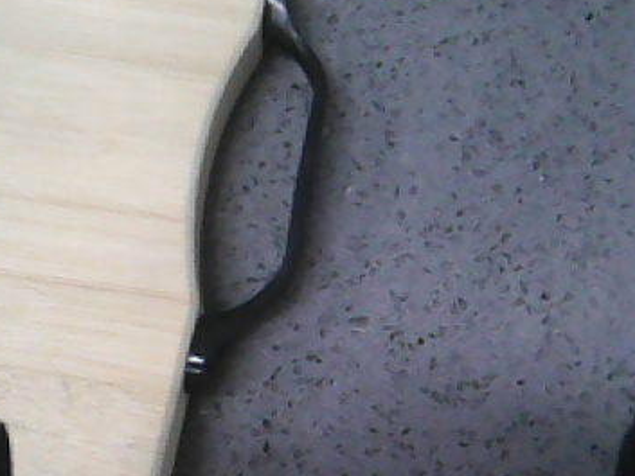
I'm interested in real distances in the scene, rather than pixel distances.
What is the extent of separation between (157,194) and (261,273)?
0.032m

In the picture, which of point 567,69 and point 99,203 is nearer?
point 99,203

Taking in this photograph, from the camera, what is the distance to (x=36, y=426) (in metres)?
0.181

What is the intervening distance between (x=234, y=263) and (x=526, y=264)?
0.072 metres

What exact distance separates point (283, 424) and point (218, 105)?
3.10 inches

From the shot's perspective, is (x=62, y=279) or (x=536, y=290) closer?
(x=62, y=279)

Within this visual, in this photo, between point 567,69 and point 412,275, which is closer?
point 412,275

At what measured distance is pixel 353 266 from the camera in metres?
0.216

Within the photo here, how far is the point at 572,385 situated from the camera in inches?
8.09

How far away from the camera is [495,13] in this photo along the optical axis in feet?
0.814

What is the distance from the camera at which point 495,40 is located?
0.244m

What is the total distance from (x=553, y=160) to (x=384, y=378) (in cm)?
7.4

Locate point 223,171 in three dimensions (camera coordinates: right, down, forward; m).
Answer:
(-0.024, -0.017, 0.226)

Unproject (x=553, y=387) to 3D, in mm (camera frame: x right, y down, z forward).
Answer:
(55, 35, 205)

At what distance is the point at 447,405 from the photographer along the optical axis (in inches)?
7.99

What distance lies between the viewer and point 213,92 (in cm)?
21.5

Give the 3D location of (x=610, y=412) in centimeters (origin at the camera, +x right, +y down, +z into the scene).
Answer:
(6.8, 4.0, 20.3)

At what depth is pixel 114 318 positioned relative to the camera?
0.191 meters

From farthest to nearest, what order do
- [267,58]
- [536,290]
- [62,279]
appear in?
[267,58], [536,290], [62,279]

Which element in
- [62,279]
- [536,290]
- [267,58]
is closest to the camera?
[62,279]

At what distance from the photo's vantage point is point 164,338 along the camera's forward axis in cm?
18.9

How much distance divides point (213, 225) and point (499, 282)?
72 mm

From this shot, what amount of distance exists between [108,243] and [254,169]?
4.5 centimetres
